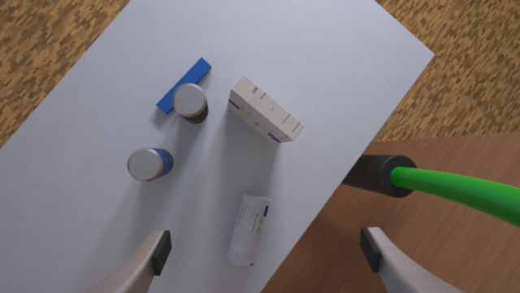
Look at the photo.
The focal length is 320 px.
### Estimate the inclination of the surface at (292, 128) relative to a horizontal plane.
0 deg

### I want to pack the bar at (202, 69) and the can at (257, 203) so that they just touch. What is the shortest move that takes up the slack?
8 in

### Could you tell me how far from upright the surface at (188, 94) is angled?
90 deg

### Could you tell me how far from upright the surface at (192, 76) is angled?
90 deg

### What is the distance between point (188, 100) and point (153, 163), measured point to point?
4 in

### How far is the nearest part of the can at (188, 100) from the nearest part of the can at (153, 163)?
3 in

